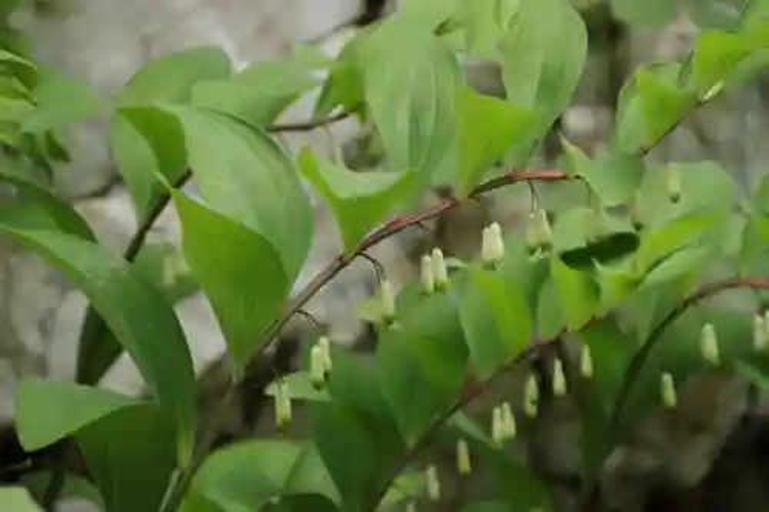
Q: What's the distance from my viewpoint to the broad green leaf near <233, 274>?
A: 64.7 cm
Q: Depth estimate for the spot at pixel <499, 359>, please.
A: 75.0 cm
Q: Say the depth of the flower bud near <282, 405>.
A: 71.6 cm
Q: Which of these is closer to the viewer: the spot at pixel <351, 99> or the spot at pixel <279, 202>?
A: the spot at pixel <279, 202>
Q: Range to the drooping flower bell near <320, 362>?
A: 72.1 cm
